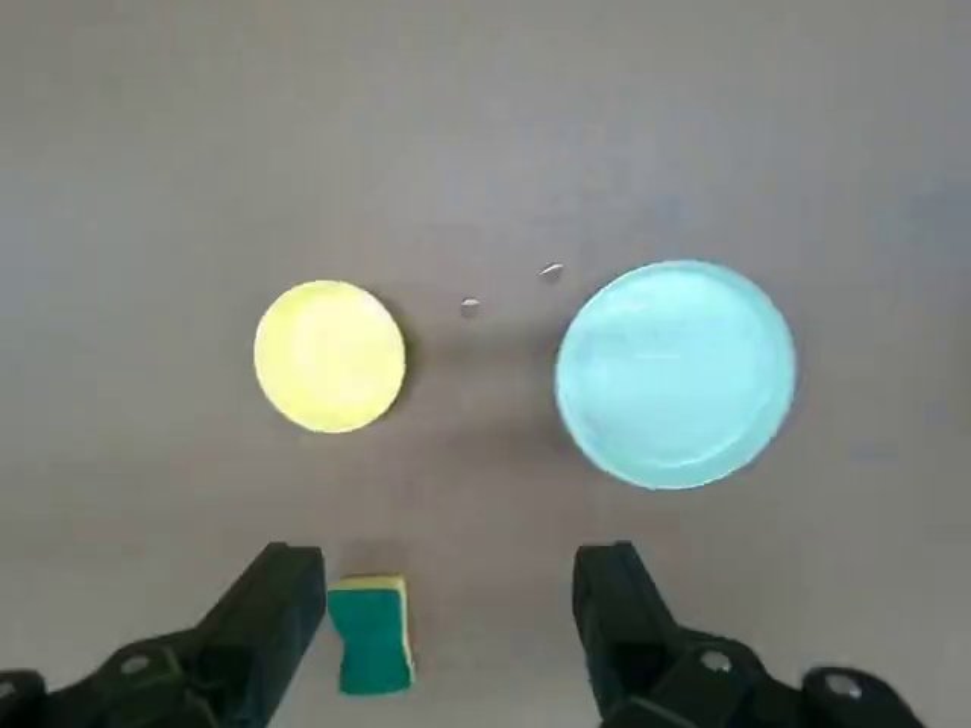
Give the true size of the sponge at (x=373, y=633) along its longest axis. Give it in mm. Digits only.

109

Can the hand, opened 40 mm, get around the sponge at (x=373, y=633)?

No.

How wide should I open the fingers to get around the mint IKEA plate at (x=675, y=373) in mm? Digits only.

187

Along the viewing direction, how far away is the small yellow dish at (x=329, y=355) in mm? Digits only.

492

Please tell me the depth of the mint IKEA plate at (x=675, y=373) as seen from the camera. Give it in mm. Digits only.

476

